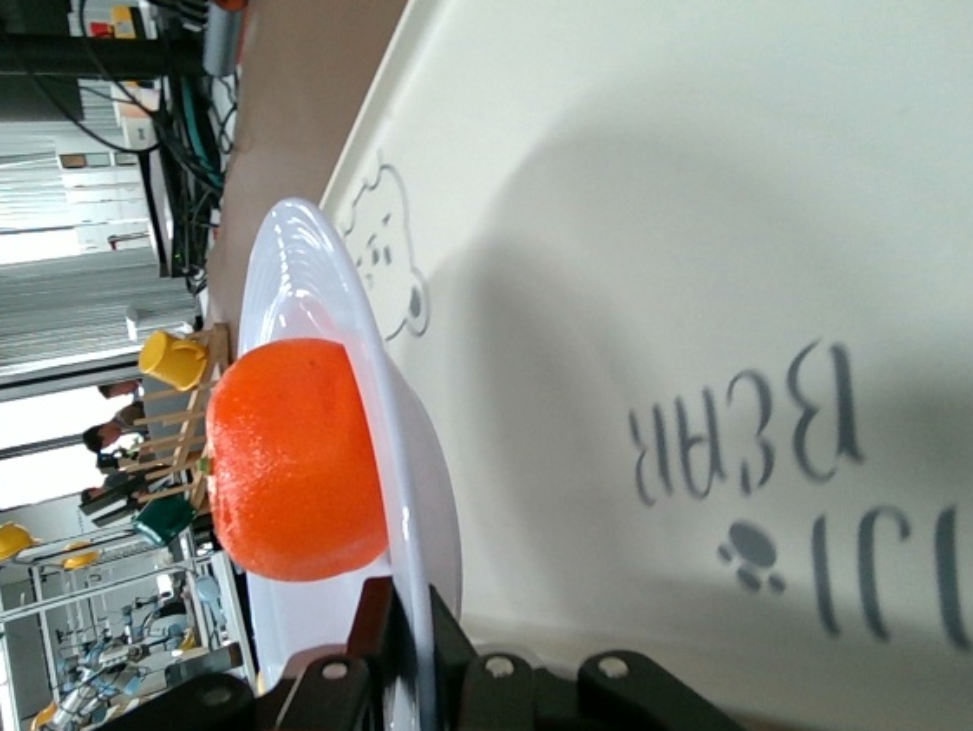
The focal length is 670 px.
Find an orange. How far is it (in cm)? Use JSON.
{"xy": [295, 487], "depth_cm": 18.1}
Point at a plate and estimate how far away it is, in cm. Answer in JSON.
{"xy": [302, 292], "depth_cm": 23.7}
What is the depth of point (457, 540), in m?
0.180
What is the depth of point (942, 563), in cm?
13.4
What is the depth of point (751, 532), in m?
0.177
